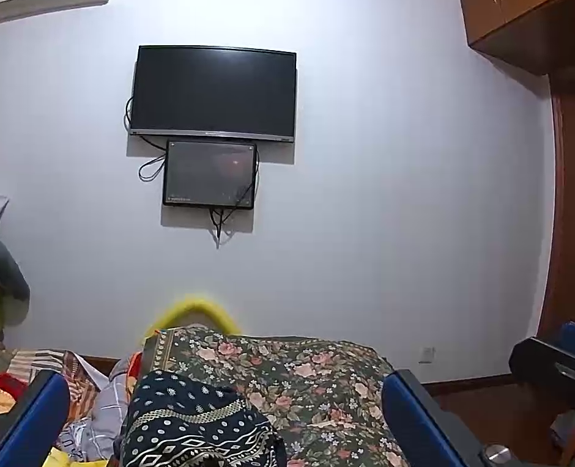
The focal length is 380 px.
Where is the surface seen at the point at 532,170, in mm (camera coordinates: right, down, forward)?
(1595, -434, 2026)

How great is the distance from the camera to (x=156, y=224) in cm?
164.2

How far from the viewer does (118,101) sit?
5.127 feet

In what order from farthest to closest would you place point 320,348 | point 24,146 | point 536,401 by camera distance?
point 536,401, point 24,146, point 320,348

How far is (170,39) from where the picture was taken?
1.58 m

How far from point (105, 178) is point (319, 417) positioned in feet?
4.60

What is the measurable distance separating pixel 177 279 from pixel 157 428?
53.82 inches

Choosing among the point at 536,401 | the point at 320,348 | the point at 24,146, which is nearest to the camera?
the point at 320,348

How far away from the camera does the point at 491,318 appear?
203.4 cm

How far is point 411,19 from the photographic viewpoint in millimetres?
1812

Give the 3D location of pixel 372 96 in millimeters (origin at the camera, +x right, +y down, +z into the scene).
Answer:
(448, -694, 1788)

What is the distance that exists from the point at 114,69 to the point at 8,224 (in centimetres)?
93.6

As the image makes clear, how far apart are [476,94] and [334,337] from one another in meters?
1.61

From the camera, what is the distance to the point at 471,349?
6.643 feet

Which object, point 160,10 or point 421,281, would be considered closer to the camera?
point 160,10

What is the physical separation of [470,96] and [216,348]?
1937 millimetres

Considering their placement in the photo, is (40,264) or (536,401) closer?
(40,264)

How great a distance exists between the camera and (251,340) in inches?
40.68

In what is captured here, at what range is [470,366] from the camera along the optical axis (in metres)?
2.04

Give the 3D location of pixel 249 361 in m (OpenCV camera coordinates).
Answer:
(-0.094, 0.332, 0.933)

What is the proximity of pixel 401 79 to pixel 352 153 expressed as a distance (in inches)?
20.73

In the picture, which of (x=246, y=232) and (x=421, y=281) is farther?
(x=421, y=281)

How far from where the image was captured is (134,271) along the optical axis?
5.367 feet
